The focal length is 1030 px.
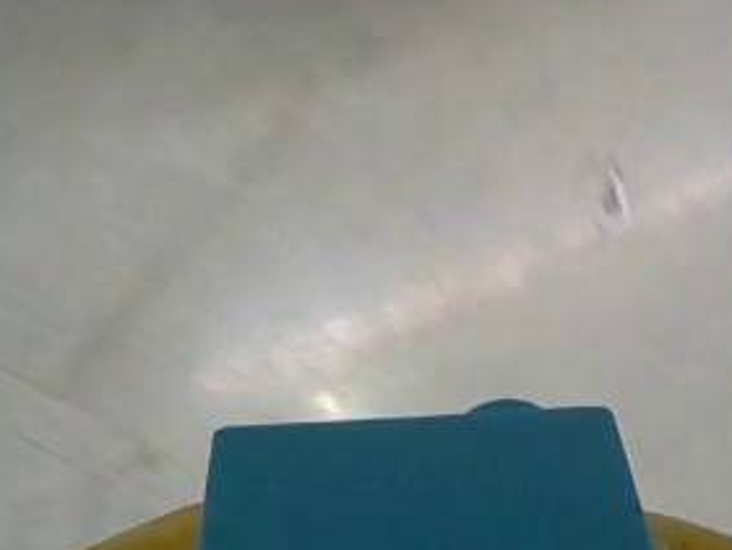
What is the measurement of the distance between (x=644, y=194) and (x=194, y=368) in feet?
0.26

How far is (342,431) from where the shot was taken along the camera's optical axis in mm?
80

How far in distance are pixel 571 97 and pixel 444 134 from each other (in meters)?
0.02

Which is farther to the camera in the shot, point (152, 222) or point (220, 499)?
point (152, 222)

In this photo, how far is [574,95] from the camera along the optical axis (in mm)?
159

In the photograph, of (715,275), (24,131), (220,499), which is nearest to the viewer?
(220,499)

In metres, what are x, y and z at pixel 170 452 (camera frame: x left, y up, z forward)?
(0.033, -0.030, 0.178)

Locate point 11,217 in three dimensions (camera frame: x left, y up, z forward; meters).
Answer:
(0.054, 0.009, 0.159)

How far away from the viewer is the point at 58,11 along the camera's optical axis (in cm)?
14.7

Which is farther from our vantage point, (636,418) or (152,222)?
(636,418)

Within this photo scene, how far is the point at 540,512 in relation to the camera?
7.4 cm

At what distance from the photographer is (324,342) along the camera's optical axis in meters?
0.17

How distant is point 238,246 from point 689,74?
0.08 metres

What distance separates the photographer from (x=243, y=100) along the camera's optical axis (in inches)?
6.09

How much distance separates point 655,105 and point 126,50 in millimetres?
83

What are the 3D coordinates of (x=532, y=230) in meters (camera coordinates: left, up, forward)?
(-0.028, 0.007, 0.168)

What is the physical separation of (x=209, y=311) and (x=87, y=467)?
3.5 cm

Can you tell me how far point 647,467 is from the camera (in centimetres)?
18.9

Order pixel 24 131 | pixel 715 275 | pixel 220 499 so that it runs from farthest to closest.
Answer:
pixel 715 275 > pixel 24 131 > pixel 220 499

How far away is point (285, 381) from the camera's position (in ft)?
0.57

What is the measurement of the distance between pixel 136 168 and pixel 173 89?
1.4cm

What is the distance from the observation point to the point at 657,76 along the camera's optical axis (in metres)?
0.16

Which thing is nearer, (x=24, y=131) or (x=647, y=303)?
(x=24, y=131)
